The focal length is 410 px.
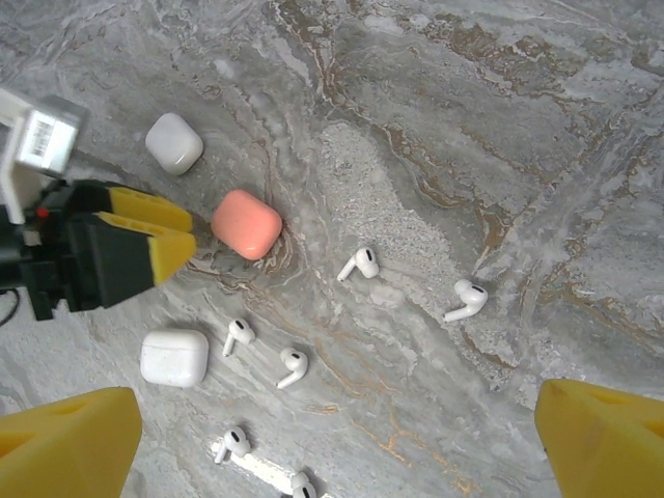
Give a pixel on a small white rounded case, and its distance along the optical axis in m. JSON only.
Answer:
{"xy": [173, 142], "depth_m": 0.366}

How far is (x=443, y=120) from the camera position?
303 mm

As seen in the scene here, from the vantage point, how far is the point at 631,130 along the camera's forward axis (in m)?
0.258

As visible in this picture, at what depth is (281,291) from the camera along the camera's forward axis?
0.319m

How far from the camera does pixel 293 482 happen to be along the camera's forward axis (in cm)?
27.9

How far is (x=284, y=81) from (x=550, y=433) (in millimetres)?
346

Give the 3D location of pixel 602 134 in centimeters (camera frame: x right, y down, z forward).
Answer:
(17.6, -7.5, 26.3)

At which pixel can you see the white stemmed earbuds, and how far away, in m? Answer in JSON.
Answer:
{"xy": [359, 263], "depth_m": 0.289}

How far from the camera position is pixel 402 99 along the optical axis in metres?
0.319

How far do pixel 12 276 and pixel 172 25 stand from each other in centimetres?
32.1

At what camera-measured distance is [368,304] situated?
293 millimetres

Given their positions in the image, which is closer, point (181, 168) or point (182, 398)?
point (182, 398)

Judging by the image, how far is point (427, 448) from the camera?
0.849ft

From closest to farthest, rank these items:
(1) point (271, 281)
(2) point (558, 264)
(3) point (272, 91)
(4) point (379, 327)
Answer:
1. (2) point (558, 264)
2. (4) point (379, 327)
3. (1) point (271, 281)
4. (3) point (272, 91)

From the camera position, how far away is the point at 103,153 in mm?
426

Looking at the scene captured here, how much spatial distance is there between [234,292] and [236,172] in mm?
107

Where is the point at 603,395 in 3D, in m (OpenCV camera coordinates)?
(0.054, 0.029, 0.081)

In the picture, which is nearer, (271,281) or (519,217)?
(519,217)

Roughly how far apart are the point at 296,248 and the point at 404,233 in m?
0.086
